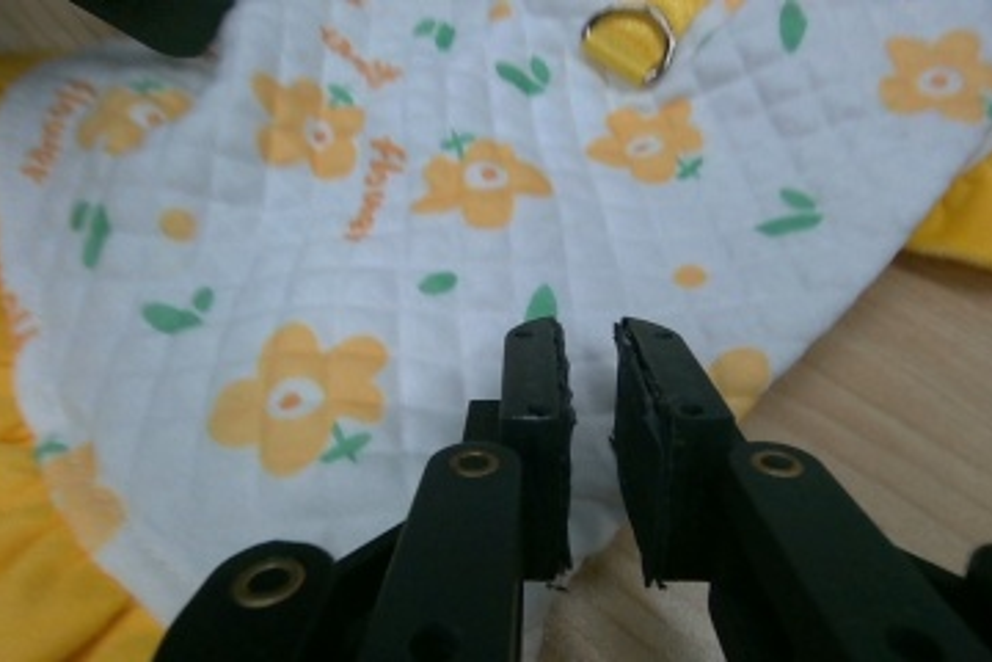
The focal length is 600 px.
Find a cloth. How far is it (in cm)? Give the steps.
Location: (282, 277)
Endpoints: (23, 340), (937, 194)
Size in pixels = √((937 - 23)² + (340 - 194)²) = 926 px
Real size ≈ 17.6 cm
Distance = focal length · real size / size in pixels = 600 · 17.6 / 926 = 11.4 cm
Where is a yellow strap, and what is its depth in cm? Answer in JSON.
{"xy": [624, 45], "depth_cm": 15.0}
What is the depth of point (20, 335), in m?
0.121
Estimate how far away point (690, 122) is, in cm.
13.4
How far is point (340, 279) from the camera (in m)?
0.100
